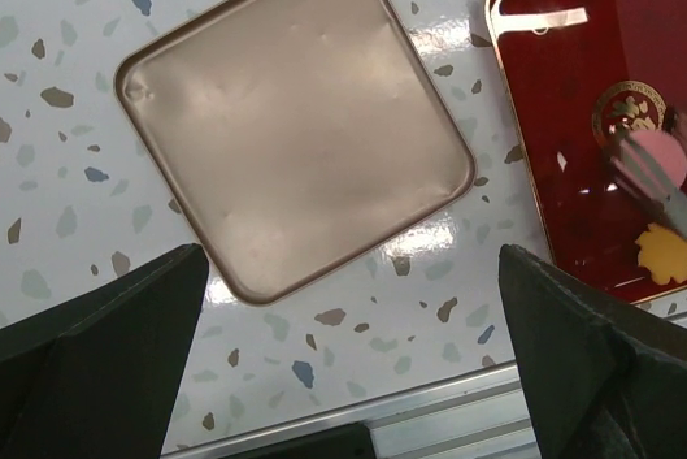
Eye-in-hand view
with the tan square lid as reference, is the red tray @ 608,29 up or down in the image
Up
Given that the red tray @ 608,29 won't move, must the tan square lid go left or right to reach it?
Right
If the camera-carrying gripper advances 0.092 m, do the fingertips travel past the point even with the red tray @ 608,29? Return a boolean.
False
